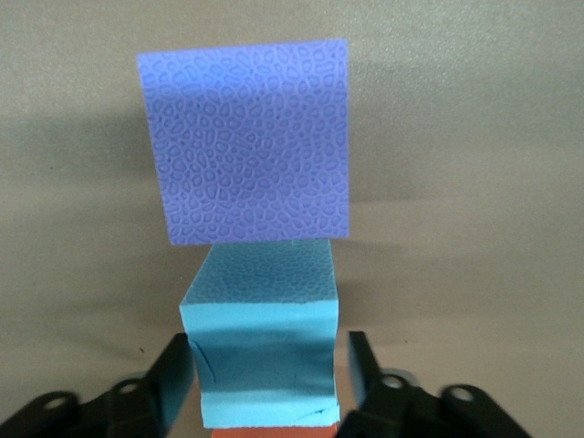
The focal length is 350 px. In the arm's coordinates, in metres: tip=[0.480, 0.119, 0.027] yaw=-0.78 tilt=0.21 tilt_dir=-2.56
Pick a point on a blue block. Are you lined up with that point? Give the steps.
Blue block: pixel (259, 365)
Where the gripper would land: (271, 349)
Gap right in the picture ≈ -0.001 m
Gap up in the picture ≈ 0.018 m, ignoring height (the point only appears below the landing spot because of the viewpoint)
Picture right, in the arm's axes = (cos(yaw), sin(yaw)) = (cos(-0.78), sin(-0.78)) = (0.711, -0.703)
Picture up, in the arm's axes = (-sin(yaw), cos(yaw)) = (0.703, 0.711)
Move = gap right × picture right + gap up × picture up = -0.001 × (0.711, -0.703) + 0.018 × (0.703, 0.711) = (0.012, 0.014) m
Goal = tip + move = (0.480, 0.119) + (0.012, 0.014) = (0.492, 0.133) m
Distance to move = √(0.012² + 0.014²) = 0.018 m
Lined up (within 0.02 m)? 0.018 < 0.02, so yes
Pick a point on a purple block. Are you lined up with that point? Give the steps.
Purple block: pixel (246, 142)
Where the gripper would land: (271, 349)
Gap right in the picture ≈ -0.002 m
Gap up in the picture ≈ 0.098 m
Picture right, in the arm's axes = (cos(yaw), sin(yaw)) = (cos(-0.78), sin(-0.78)) = (0.711, -0.703)
Picture up, in the arm's axes = (-sin(yaw), cos(yaw)) = (0.703, 0.711)
Move = gap right × picture right + gap up × picture up = -0.002 × (0.711, -0.703) + 0.098 × (0.703, 0.711) = (0.067, 0.071) m
Goal = tip + move = (0.480, 0.119) + (0.067, 0.071) = (0.547, 0.190) m
Distance to move = √(0.067² + 0.071²) = 0.098 m
Lined up (within 0.02 m)? 0.098 ≥ 0.02, so no
